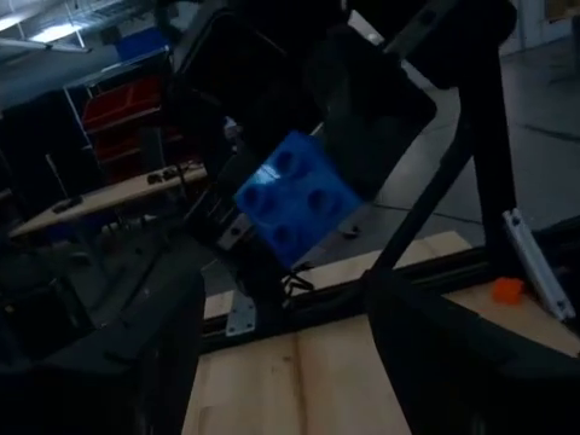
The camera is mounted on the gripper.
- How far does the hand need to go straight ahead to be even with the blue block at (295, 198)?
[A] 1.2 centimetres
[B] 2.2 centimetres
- B
